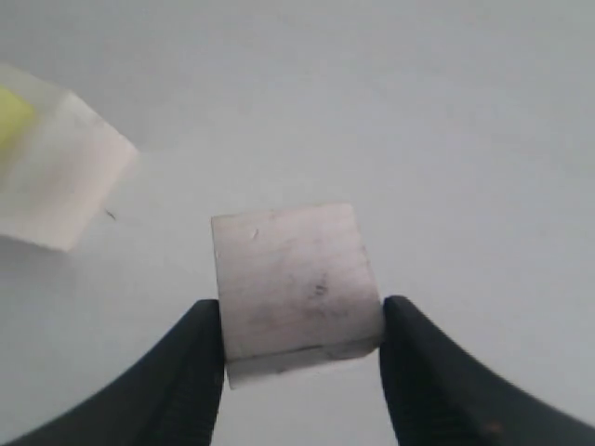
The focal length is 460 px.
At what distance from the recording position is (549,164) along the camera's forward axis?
0.906ft

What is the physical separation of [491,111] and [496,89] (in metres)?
0.016

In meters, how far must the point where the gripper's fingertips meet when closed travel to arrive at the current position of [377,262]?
0.156

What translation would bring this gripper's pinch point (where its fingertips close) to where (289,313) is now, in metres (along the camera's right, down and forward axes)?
(-0.003, -0.008, -0.011)

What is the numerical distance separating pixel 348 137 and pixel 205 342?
0.215 metres

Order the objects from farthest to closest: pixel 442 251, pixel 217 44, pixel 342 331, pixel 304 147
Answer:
pixel 217 44 > pixel 304 147 > pixel 442 251 > pixel 342 331

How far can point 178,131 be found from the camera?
1.004 ft

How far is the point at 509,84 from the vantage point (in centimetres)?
29.4

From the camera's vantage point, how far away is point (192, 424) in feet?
0.295

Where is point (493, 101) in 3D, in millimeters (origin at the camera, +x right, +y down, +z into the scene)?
(124, -66, 291)

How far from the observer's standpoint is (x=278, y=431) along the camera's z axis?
0.249 metres

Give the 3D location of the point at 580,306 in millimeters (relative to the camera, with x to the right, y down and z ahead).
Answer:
(155, 55, 252)

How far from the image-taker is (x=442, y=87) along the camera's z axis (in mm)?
297

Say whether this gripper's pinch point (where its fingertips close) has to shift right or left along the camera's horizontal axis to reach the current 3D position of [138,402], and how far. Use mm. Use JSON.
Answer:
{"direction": "left", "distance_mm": 26}

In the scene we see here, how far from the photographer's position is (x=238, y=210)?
28.6cm

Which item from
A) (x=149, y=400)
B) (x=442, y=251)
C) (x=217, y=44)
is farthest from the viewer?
(x=217, y=44)

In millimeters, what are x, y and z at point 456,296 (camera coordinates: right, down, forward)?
(90, 51, 260)

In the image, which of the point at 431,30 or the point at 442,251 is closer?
the point at 442,251

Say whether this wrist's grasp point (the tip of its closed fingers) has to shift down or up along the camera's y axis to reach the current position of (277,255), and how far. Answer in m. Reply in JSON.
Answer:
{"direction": "up", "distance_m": 0.021}

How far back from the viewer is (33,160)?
0.764ft

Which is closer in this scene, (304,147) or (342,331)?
(342,331)

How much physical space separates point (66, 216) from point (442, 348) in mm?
254

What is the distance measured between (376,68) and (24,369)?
11.25 inches

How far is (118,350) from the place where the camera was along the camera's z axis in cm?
26.9

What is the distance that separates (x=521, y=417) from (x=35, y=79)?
25.4 cm

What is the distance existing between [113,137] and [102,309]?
10.4 centimetres
